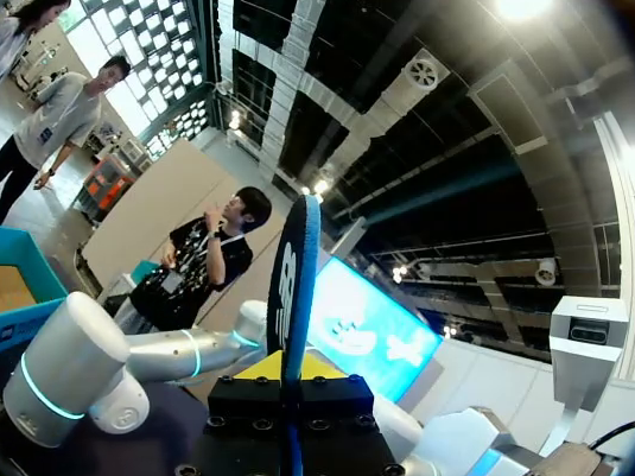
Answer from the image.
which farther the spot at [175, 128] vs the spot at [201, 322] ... the spot at [175, 128]
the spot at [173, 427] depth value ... 53 cm
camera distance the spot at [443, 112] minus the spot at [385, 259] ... -441 cm
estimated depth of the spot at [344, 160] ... 588 cm
